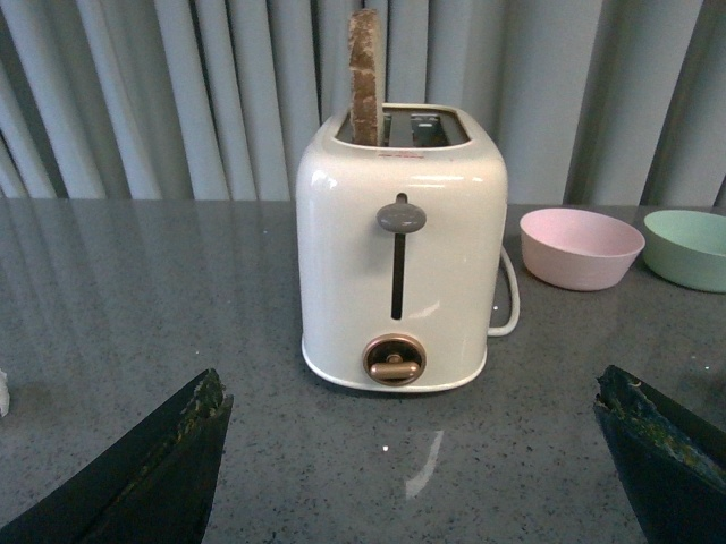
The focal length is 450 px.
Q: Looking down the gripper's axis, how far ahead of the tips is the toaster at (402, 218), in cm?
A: 12.2 centimeters
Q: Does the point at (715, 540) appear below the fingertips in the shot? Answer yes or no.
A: yes
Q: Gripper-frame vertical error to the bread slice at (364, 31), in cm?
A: up: 6.3 centimeters
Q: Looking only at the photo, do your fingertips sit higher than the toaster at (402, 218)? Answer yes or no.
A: no
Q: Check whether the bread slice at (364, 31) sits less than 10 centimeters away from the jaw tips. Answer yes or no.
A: no
